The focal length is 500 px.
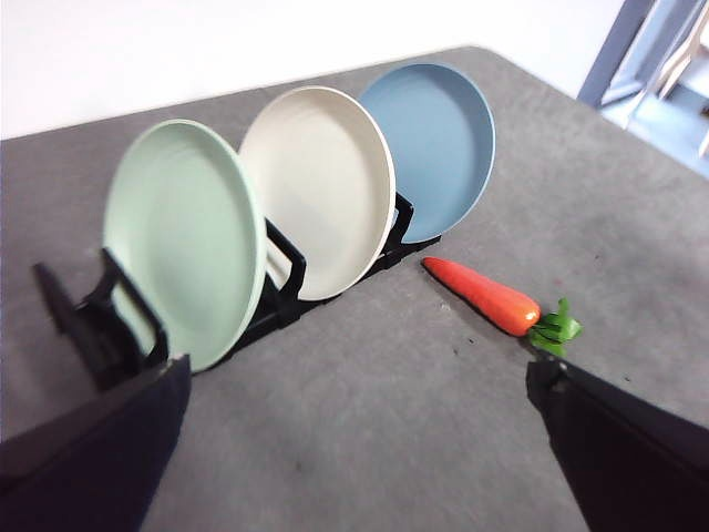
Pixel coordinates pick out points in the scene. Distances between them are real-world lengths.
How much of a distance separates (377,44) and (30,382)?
77.6 centimetres

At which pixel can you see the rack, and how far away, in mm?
(95, 320), 439 mm

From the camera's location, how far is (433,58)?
99.9 cm

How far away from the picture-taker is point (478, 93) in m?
0.521

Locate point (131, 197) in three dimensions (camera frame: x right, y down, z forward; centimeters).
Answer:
(-21.1, -6.3, 46.1)

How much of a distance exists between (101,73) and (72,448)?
2.295ft

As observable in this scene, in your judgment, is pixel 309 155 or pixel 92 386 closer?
pixel 92 386

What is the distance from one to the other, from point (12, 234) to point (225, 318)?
0.999ft

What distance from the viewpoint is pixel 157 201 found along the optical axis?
0.457 m

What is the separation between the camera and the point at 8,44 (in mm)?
566

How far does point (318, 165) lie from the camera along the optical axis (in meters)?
0.496

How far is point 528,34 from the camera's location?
1.204 meters

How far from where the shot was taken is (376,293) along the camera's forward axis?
21.59 inches

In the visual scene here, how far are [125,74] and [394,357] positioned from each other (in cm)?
52.6

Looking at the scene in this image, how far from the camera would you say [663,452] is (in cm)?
8.5

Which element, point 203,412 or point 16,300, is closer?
point 203,412

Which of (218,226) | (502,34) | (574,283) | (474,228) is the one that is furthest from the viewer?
(502,34)

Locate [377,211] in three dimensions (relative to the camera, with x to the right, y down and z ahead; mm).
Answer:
(13, -49, 447)
